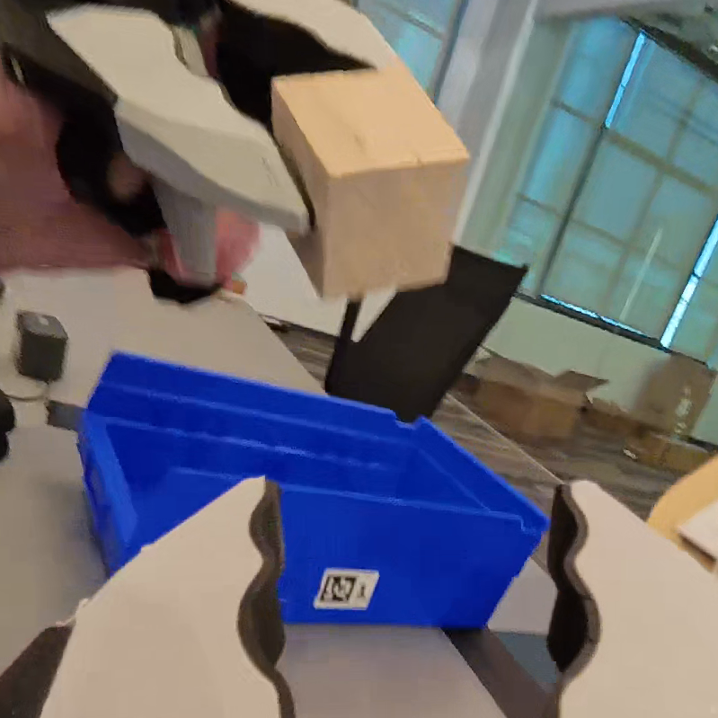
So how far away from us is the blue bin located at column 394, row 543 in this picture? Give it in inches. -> Its depth is about 17.9 in.
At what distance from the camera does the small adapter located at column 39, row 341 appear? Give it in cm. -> Looks like 88.8 cm.
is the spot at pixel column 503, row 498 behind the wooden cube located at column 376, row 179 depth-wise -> yes
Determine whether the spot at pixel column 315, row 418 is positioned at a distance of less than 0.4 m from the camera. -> no
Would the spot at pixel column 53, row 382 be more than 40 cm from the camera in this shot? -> yes
